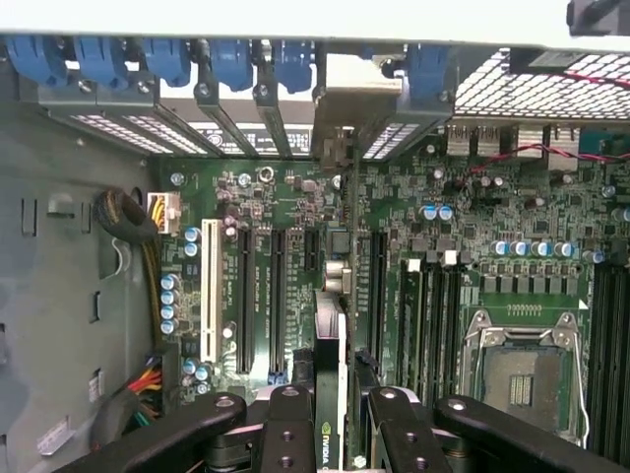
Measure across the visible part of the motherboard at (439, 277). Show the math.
Actual size ~ 28.3 cm
Endpoints: (164, 248), (608, 296)
Size in the image = sqrt((608 - 164)**2 + (296 - 248)**2) = 447 px
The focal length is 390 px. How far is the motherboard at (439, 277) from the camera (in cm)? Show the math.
Distance = focal length * actual size / size in the image = 390 * 28.3 / 447 = 24.7 cm
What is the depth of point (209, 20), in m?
0.090
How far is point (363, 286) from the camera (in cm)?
24.4
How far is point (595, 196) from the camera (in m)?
0.243
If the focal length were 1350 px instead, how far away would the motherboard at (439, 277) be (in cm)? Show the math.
Distance = focal length * actual size / size in the image = 1350 * 28.3 / 447 = 85.5 cm
